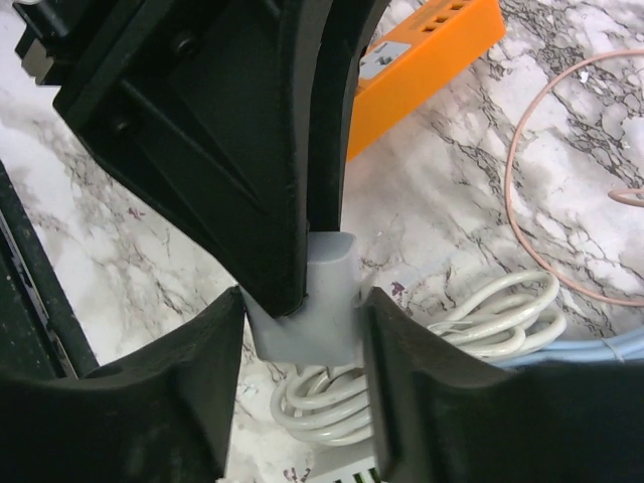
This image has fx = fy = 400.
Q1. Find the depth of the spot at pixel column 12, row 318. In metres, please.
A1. 0.291

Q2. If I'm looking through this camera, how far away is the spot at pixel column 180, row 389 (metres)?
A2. 0.074

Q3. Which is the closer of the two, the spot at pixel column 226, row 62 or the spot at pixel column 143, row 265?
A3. spot at pixel column 226, row 62

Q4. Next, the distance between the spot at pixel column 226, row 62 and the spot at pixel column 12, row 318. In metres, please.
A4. 0.302

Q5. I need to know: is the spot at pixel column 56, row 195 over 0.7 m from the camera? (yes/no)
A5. no

